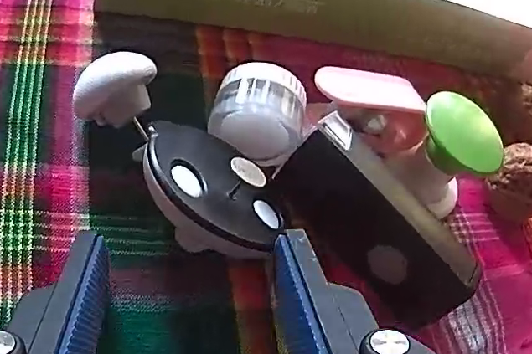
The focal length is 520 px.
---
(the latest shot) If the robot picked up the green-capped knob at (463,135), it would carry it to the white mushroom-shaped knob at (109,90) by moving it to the left in the frame.
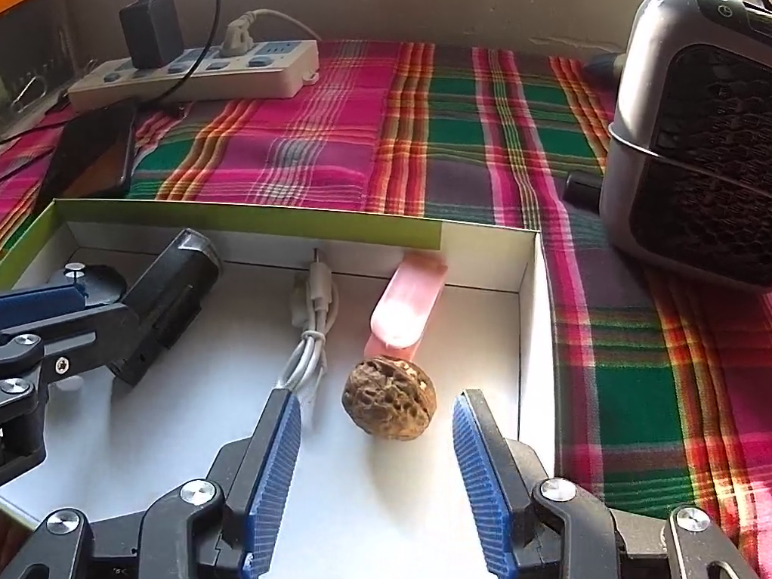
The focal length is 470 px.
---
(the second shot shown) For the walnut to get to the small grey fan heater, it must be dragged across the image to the right.
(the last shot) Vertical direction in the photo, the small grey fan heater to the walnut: down.
